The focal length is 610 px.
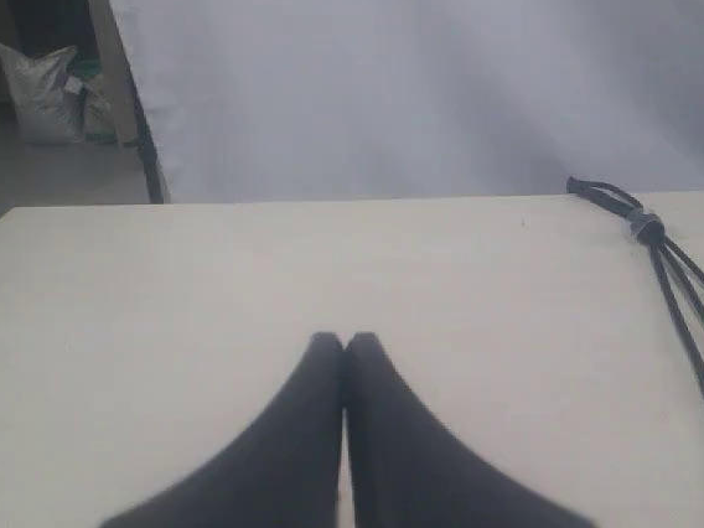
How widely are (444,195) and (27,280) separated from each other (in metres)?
0.655

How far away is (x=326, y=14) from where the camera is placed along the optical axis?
2.937ft

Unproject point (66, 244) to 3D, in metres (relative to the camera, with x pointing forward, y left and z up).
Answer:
(0.646, 0.301, 0.021)

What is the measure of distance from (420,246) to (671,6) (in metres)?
0.590

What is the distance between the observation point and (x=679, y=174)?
39.17 inches

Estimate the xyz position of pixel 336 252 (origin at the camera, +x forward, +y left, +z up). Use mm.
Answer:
(619, 16, 12)

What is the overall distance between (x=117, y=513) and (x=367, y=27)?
29.90 inches

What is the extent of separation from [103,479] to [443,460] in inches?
13.69

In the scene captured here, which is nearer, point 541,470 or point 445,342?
point 541,470

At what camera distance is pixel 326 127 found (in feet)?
3.197

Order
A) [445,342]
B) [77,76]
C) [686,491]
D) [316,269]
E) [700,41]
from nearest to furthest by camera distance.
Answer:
[686,491]
[445,342]
[316,269]
[700,41]
[77,76]

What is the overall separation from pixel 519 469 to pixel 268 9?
0.759 m

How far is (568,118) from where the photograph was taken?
961 mm

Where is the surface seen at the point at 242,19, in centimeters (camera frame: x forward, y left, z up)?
(89.8, 16.5, 36.7)

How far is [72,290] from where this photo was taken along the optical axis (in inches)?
22.16

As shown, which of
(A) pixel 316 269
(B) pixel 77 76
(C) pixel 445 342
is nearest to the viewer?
(C) pixel 445 342

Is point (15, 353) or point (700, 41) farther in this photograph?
point (700, 41)

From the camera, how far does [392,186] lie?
1021mm

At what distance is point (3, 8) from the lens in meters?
3.143

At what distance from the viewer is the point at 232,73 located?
935 mm

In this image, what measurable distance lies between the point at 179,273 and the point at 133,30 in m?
0.508

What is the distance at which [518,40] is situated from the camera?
910 millimetres

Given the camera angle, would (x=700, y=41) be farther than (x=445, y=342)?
Yes
